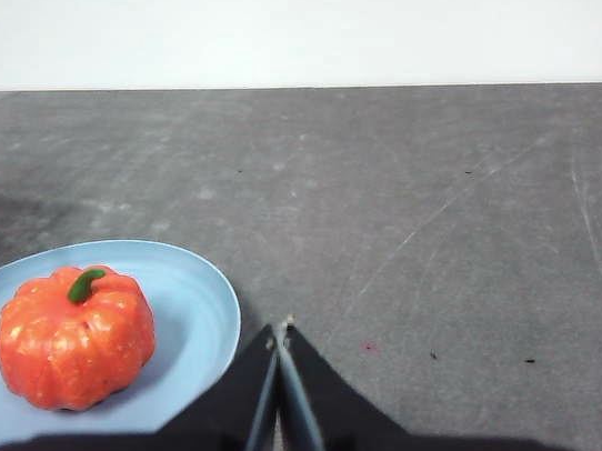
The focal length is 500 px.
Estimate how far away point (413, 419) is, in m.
0.258
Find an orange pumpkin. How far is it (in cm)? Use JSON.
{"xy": [76, 341], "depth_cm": 24.3}
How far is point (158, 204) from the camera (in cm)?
46.5
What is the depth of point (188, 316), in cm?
32.8
